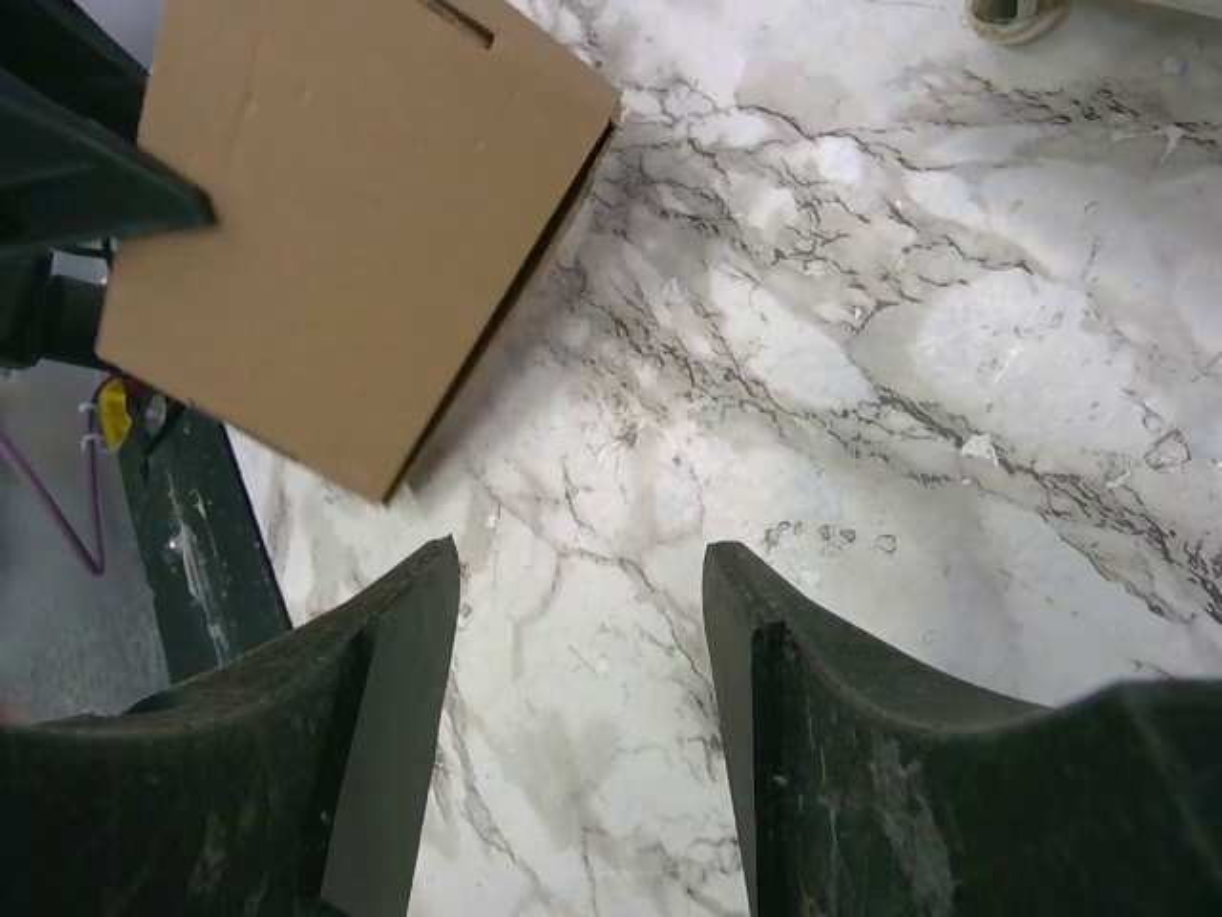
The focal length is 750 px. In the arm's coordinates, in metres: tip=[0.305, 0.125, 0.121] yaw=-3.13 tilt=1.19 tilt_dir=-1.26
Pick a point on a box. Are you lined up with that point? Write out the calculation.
Box: pixel (392, 153)
Going straight down, the gripper lands at: (799, 576)
Offset right in the image ≈ -0.083 m
Offset up in the image ≈ 0.130 m
Image right, in the arm's axes = (cos(yaw), sin(yaw)) = (cos(-3.13), sin(-3.13)) = (-1.000, -0.012)
Image up, in the arm's axes = (-sin(yaw), cos(yaw)) = (0.012, -1.000)
Move = offset right × image right + offset up × image up = -0.083 × (-1.000, -0.012) + 0.130 × (0.012, -1.000) = (0.085, -0.129) m
New position = tip + move = (0.305, 0.125) + (0.085, -0.129) = (0.390, -0.004) m
Distance to move = √(0.085² + (-0.129)²) = 0.154 m
Lined up (within 0.02 m)? 0.154 ≥ 0.02, so no
